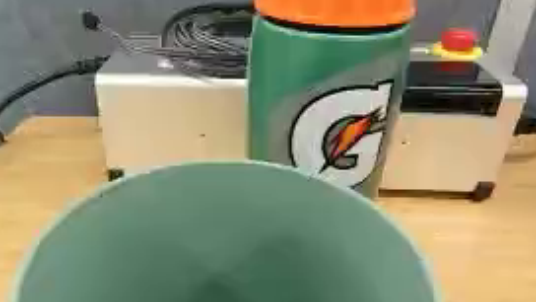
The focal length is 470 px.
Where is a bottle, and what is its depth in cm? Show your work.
Position in the image: (328, 58)
Endpoints: (251, 37), (404, 67)
Span in the image = sqrt((404 - 251)^2 + (67 - 37)^2) = 156 px
Actual span: about 6.9 cm
Distance from the camera = focal length * actual span / span in the image = 470 * 6.9 / 156 = 20.8 cm
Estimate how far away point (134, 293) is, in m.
0.143
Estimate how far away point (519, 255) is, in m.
0.366
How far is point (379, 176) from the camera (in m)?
0.246
